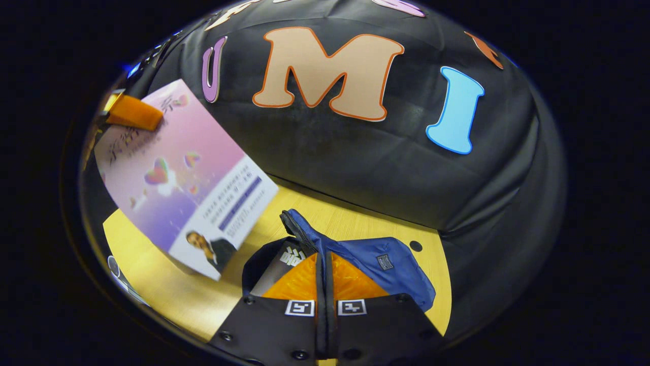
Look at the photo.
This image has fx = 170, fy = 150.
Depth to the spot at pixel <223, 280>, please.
259 mm

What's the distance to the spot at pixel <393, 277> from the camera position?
293 mm

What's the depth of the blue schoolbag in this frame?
324 mm

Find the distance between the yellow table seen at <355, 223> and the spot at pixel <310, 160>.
272 mm

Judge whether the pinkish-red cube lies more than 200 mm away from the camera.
not in frame

